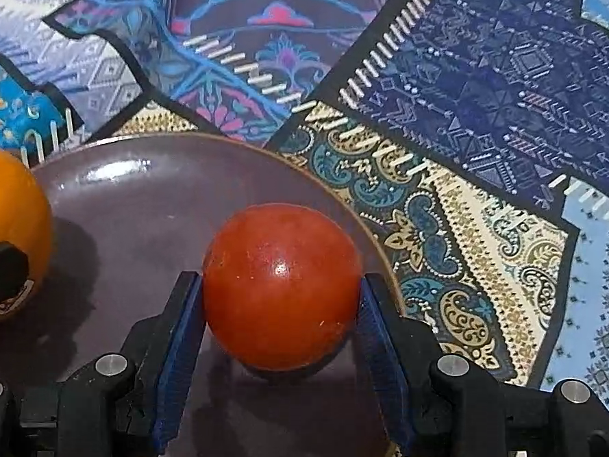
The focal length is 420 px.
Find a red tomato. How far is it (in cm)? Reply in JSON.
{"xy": [280, 268], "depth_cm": 10.5}
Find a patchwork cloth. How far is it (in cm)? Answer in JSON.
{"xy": [527, 122], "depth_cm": 22.1}
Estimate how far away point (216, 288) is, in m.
0.110
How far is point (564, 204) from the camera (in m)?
0.191
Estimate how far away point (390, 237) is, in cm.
19.1
